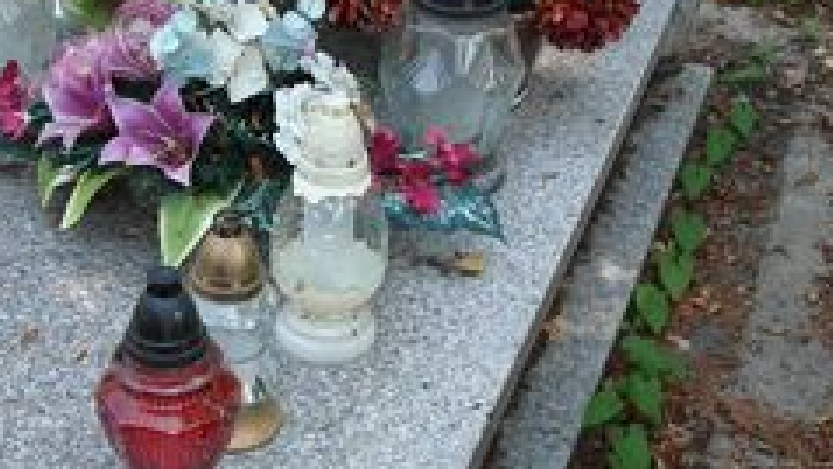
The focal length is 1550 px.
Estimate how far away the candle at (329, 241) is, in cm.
166.8
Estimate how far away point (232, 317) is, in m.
1.576
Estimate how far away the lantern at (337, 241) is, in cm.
166.8
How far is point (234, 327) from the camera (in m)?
1.576
